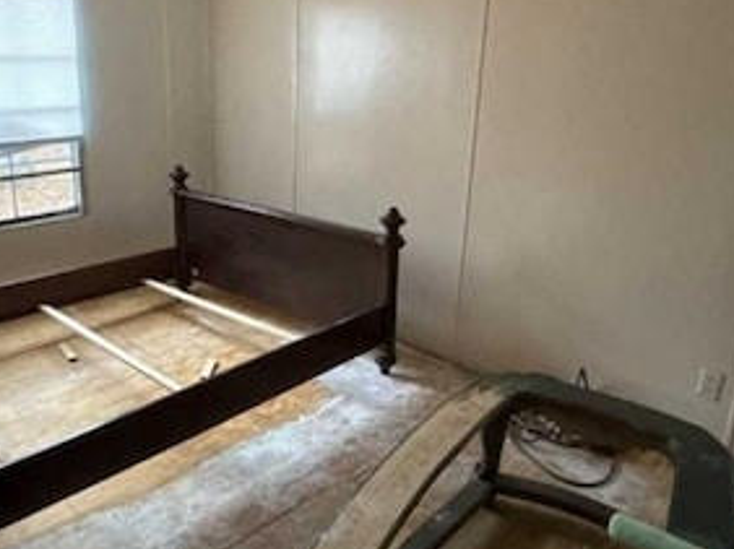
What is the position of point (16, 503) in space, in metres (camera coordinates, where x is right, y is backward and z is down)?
(-0.96, -1.67, 0.62)

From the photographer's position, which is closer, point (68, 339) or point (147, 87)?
point (68, 339)

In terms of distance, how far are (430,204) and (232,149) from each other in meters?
1.65

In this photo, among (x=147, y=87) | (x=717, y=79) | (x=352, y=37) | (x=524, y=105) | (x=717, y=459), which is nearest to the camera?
(x=717, y=459)

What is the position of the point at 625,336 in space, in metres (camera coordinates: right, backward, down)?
(0.98, -2.65, 0.23)

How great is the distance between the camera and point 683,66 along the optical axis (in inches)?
90.3

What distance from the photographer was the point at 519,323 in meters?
2.95

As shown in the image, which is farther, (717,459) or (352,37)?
(352,37)

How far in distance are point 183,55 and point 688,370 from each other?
10.8 feet

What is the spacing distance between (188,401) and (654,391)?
5.80 ft

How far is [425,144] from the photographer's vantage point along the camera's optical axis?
3081 millimetres

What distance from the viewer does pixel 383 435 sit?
8.55 ft

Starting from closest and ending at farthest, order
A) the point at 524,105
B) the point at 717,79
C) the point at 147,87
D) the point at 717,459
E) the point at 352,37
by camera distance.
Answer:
the point at 717,459 → the point at 717,79 → the point at 524,105 → the point at 352,37 → the point at 147,87

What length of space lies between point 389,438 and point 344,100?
1.78 metres

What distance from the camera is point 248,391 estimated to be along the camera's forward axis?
2.29 metres

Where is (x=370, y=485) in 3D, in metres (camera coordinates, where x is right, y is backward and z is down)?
(-0.01, -1.60, 0.51)

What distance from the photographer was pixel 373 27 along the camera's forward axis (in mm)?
3129

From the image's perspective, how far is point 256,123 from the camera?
393 cm

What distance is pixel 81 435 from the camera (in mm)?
1780

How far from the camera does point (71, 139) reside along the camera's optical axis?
3584 millimetres

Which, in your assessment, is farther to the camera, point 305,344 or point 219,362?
point 219,362

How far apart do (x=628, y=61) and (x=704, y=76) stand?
10.1 inches

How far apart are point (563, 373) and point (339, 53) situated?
1.92 m
